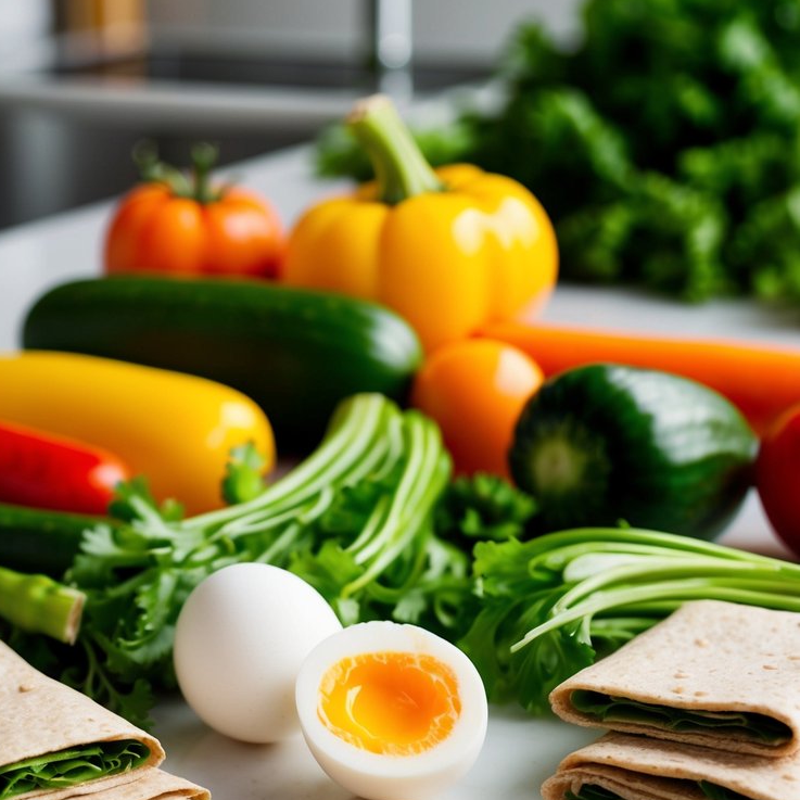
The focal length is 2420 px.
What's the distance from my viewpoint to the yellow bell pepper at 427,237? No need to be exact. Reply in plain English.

Estimated at 36 inches.

